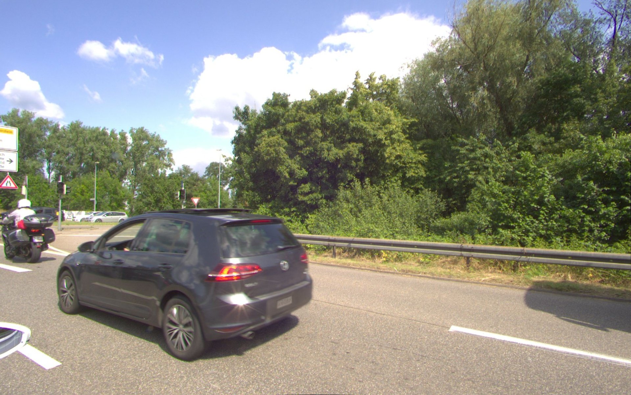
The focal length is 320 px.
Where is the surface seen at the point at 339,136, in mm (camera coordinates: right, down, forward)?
(1677, -4538, 22705)

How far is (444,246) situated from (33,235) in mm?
10896

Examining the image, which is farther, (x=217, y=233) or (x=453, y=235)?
(x=453, y=235)

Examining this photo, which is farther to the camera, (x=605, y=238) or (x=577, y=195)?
(x=577, y=195)

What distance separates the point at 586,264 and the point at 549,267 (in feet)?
4.60

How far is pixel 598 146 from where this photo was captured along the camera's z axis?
957 centimetres

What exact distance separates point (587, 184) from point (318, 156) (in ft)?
52.8

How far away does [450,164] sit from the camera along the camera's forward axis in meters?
22.1

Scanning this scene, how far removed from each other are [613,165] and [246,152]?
25.5m

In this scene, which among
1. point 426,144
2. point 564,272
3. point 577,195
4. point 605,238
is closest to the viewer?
point 564,272

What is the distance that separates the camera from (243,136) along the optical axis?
101 ft

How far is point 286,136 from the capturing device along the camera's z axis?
87.0 ft

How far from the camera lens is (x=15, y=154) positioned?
18.7m

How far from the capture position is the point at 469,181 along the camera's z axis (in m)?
20.5

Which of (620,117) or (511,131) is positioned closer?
(620,117)

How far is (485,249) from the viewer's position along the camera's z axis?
7767mm

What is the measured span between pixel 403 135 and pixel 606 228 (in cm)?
1463

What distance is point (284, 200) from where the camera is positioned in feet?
84.0

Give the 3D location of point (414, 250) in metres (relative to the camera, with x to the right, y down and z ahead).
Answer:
(2.68, 1.22, 8.73)

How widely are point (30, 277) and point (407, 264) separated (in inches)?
348

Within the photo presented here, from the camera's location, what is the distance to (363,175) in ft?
97.5

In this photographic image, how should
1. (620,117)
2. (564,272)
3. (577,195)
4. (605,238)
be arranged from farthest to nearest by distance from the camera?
(620,117) → (577,195) → (605,238) → (564,272)

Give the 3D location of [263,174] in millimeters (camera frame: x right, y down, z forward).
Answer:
(-4483, -2352, 27336)
